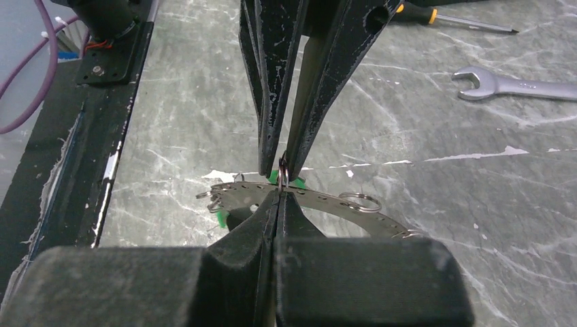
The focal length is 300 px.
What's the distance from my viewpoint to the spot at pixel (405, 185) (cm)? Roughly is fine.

29 cm.

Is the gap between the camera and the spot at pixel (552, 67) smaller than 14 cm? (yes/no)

No.

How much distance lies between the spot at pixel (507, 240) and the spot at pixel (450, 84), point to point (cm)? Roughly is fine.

18 cm.

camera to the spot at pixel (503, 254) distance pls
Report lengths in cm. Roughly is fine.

25 cm.

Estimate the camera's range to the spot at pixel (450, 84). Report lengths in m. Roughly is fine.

0.33 m.

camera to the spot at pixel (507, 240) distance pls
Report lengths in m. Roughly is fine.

0.26 m.

